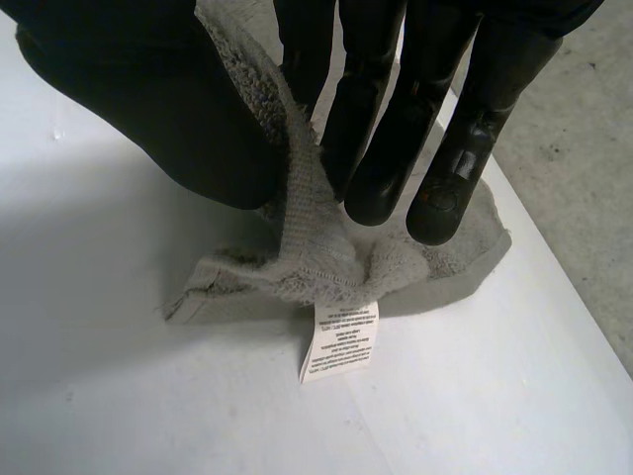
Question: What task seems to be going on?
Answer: A black robotic hand seems to be grasping or handling a grey cloth on a white surface.

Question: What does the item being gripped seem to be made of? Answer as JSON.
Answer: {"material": "terry cloth fabric"}

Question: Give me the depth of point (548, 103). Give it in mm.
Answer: 562 millimeters

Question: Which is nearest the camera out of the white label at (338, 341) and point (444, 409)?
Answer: The white label at (338, 341)

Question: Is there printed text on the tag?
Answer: Yes, the tag has several lines of printed text.

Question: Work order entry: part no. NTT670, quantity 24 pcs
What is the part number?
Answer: Part no. NTT670

